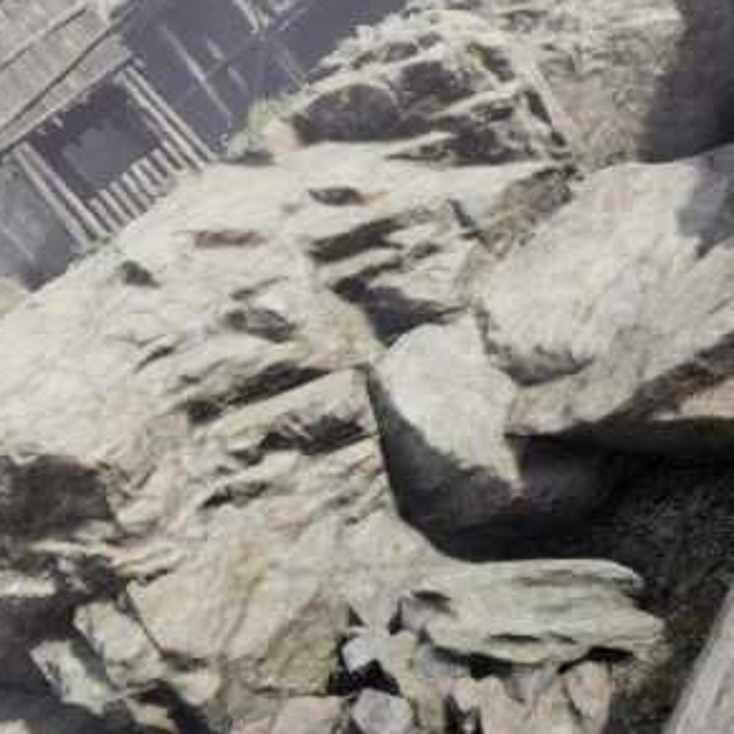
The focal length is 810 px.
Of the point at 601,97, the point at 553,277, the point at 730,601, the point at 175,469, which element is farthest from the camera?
the point at 601,97

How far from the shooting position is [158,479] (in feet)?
35.0

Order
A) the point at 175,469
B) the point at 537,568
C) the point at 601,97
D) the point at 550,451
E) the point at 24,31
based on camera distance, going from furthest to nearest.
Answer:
the point at 24,31
the point at 601,97
the point at 175,469
the point at 550,451
the point at 537,568

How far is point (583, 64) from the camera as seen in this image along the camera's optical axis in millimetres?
14844

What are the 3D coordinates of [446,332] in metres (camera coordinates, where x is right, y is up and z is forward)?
(1.21, 0.49, 11.70)

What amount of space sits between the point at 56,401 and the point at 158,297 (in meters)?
2.12

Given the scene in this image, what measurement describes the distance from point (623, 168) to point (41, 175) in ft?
40.6

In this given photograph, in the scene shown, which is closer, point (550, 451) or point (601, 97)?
point (550, 451)

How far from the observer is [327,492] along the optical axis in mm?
10934

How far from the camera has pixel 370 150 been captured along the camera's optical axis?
544 inches

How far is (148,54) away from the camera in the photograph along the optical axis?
88.6 ft

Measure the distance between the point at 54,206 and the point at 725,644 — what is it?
18.1 meters

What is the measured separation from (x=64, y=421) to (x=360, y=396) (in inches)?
145

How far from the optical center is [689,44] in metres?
15.2

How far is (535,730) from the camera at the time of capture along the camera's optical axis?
24.5 feet

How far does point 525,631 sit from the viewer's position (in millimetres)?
8114

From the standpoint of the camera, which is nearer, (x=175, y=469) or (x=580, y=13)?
(x=175, y=469)

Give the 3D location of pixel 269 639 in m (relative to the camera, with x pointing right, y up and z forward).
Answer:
(-1.11, -3.26, 9.80)

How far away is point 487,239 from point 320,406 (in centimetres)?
399

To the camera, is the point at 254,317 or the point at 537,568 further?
the point at 254,317

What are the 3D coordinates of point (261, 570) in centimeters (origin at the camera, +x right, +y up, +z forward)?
(-126, -257, 1035)

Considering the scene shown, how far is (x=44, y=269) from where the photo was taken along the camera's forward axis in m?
20.5

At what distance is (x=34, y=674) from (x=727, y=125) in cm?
1580
